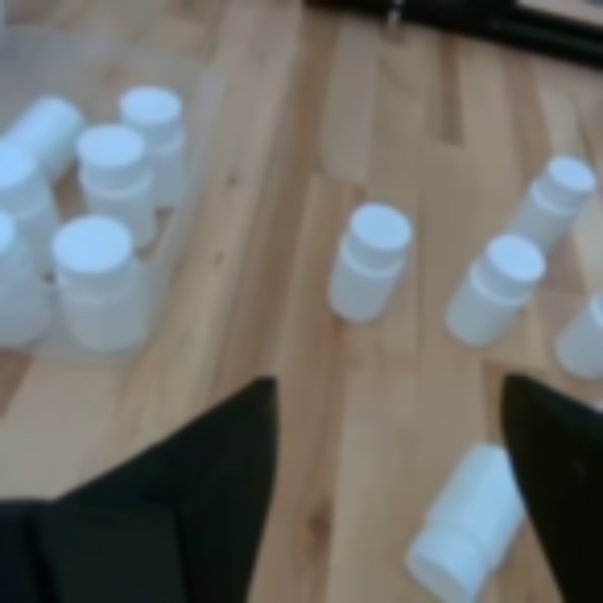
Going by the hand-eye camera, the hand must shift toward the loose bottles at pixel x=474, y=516 down.
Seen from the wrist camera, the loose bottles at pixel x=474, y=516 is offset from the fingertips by 4.9 centimetres right.
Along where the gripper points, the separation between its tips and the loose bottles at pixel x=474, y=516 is 10.7 centimetres.
